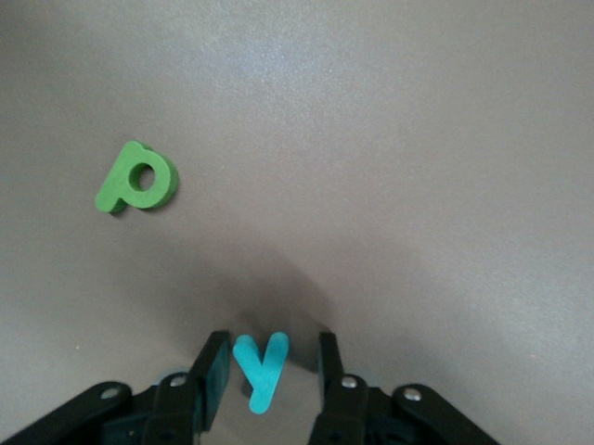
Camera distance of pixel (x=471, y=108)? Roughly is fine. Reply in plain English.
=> It's 146 mm away.
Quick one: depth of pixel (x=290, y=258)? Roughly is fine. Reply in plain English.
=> Roughly 154 mm from the viewpoint.
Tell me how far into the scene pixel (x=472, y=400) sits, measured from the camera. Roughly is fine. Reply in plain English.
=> The depth is 158 mm.
